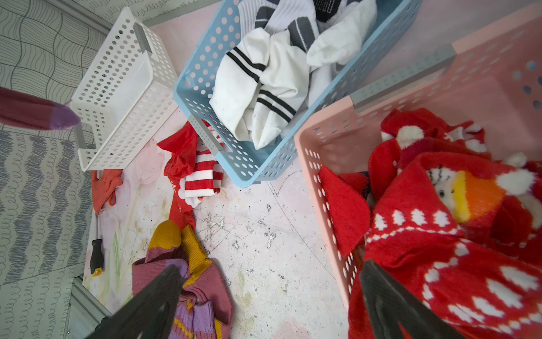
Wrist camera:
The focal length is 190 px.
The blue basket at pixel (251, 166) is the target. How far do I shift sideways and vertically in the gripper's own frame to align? Left: 2.7 cm; down: 3.8 cm
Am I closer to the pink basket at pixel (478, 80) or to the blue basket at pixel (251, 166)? The blue basket
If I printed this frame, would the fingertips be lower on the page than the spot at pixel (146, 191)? Yes
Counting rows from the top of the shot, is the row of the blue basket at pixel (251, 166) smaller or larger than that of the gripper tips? Smaller
